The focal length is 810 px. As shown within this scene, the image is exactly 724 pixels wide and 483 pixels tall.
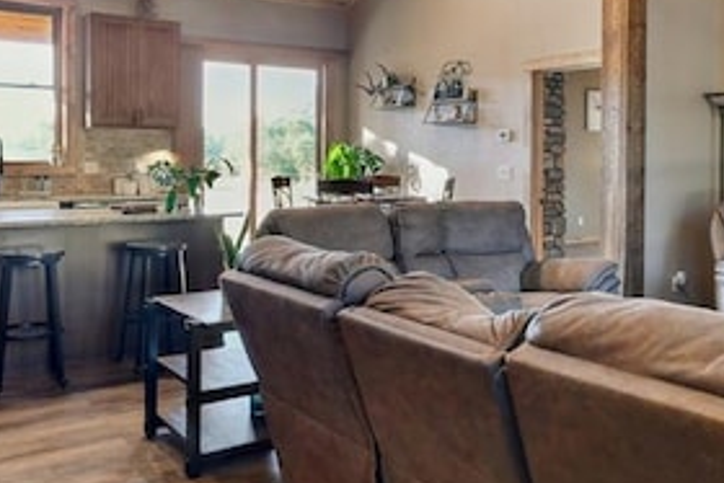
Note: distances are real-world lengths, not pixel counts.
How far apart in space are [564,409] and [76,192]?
22.3 feet

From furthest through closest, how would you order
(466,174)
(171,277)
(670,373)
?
(466,174) → (171,277) → (670,373)

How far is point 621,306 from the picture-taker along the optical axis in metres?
1.58

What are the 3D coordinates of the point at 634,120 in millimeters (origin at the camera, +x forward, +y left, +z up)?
(5125, -1801, 803)

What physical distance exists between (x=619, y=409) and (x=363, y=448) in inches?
44.2

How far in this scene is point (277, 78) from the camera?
8.70 m

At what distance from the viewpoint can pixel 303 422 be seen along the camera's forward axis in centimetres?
269

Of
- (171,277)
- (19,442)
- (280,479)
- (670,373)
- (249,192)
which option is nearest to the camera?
(670,373)

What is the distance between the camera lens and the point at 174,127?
26.1 ft

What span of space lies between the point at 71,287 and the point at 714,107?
14.6 ft

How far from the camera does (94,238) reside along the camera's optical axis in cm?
506

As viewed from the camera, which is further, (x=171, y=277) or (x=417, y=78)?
(x=417, y=78)

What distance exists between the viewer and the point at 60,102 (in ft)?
24.5

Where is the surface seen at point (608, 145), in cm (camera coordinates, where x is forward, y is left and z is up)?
(526, -166, 65)

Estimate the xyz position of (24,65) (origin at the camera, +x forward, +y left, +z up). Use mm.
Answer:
(7362, 2979, 1595)

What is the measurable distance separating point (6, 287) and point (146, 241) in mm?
887

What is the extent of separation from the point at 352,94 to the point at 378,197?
200cm

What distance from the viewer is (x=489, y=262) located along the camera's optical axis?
4.82 meters

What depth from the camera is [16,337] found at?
14.8ft

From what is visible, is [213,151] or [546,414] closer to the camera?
[546,414]

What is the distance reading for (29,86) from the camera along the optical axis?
7.38m

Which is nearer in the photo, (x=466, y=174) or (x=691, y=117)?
(x=691, y=117)

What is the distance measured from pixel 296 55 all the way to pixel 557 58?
3425mm
